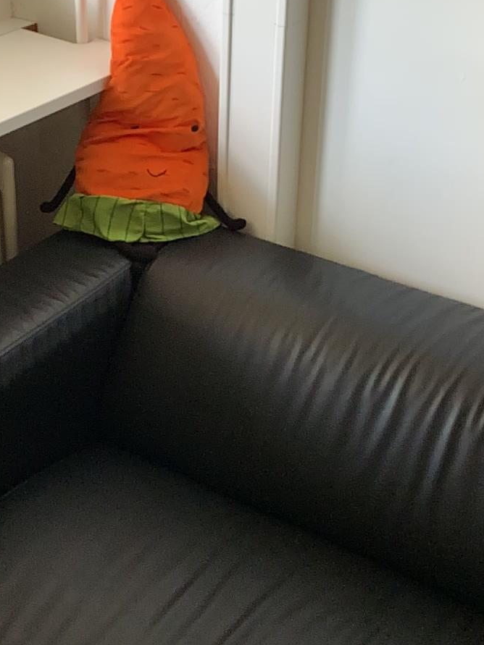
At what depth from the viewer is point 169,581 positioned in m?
1.66

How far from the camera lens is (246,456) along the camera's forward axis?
6.01 feet

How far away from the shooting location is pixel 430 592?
1.72 metres

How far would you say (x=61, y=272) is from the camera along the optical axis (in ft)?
6.60

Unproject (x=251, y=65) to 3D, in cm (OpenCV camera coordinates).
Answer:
(2, -43, 190)

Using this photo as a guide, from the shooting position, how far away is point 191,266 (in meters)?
1.91

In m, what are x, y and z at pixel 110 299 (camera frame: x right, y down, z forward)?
(-0.22, -0.04, 1.92)

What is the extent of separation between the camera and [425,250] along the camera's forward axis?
1.94 meters

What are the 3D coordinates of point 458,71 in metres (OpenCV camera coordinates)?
(0.33, -0.38, 1.75)

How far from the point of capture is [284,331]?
5.90 ft

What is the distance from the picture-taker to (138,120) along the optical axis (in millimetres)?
1979

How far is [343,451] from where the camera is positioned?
175cm
